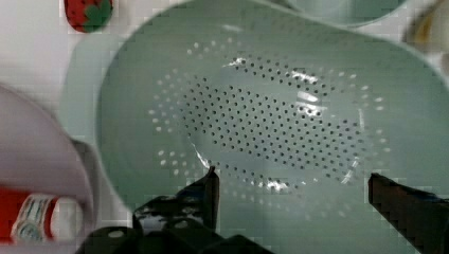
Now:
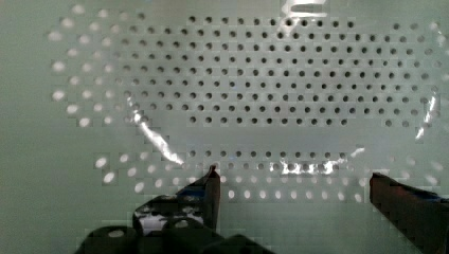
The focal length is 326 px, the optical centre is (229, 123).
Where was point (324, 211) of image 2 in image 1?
out of view
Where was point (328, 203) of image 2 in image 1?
out of view
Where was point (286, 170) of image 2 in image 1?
out of view
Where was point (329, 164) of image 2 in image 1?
out of view
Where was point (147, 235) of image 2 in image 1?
on the gripper
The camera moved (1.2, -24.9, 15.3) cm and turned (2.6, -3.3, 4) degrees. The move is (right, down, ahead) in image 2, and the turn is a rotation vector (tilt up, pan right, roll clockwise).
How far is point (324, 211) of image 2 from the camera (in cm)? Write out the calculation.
Same point in image 1: out of view, so can't triangulate
Depth by eye ~ 19.0 cm
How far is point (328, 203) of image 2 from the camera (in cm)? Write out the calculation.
Same point in image 1: out of view, so can't triangulate
Depth by eye ~ 19.0 cm
